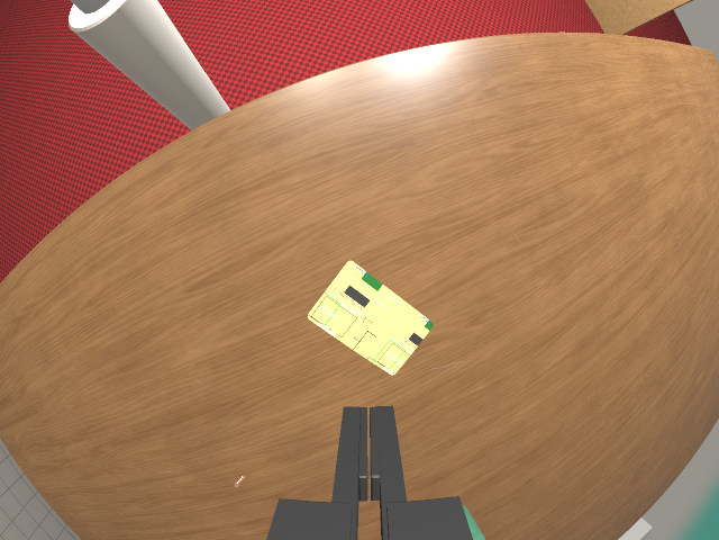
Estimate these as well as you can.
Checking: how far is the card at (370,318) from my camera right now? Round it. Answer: approx. 23 cm
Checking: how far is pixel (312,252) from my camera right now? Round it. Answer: approx. 22 cm
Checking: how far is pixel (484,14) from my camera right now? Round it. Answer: approx. 104 cm
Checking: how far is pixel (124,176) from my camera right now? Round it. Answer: approx. 19 cm
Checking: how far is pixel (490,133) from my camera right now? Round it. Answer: approx. 23 cm
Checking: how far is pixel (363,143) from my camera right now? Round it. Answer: approx. 22 cm
